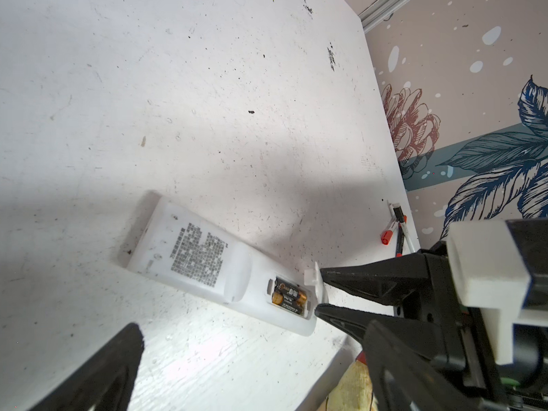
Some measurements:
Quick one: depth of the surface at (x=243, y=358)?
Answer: 189mm from the camera.
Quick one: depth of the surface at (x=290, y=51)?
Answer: 350mm from the camera.
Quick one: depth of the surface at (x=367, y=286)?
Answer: 213mm from the camera.
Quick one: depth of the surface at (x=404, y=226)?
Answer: 536mm from the camera.
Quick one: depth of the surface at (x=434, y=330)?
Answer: 161mm from the camera.
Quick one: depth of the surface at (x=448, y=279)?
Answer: 179mm from the camera.
